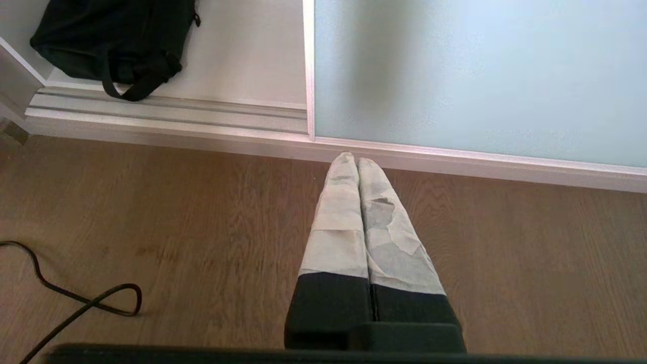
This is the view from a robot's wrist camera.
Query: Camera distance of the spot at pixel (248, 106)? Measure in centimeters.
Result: approx. 79.8 centimetres
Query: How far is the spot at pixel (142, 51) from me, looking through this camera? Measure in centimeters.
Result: approx. 73.6 centimetres
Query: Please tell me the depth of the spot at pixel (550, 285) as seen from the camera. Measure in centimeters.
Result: approx. 73.0 centimetres
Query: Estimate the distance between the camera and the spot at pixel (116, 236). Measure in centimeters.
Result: approx. 71.8 centimetres
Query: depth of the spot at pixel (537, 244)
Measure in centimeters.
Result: approx. 77.4 centimetres
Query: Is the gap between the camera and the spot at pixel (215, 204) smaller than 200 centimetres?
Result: yes
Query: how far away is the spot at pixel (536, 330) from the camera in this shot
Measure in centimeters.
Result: approx. 68.4 centimetres
